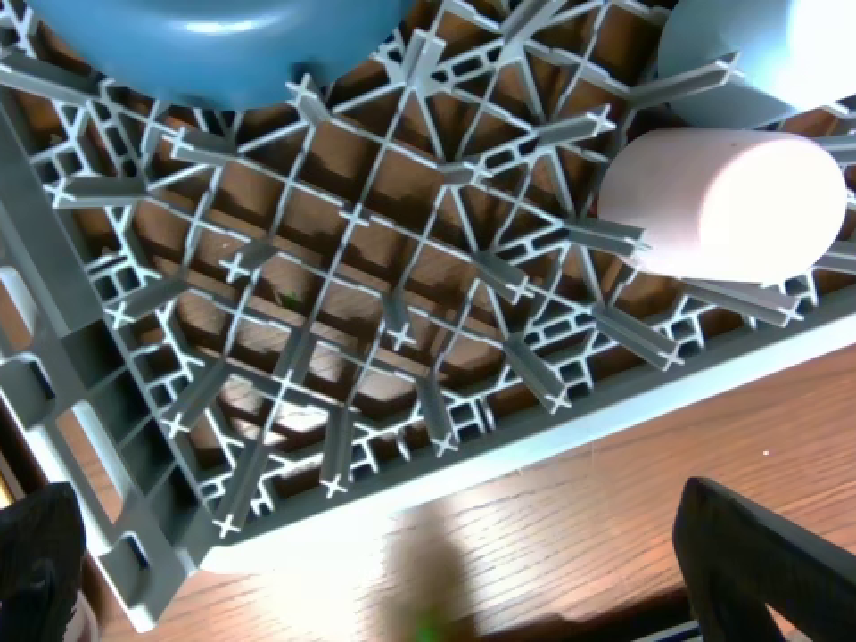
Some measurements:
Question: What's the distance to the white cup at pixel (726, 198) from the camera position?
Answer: 0.219 m

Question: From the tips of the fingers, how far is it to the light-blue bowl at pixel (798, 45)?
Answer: 0.236 m

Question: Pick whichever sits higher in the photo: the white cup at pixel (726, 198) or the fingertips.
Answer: The white cup at pixel (726, 198)

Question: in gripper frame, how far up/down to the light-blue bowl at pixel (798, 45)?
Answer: Up by 0.075 m

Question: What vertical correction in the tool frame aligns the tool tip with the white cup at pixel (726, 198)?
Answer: Up by 0.022 m

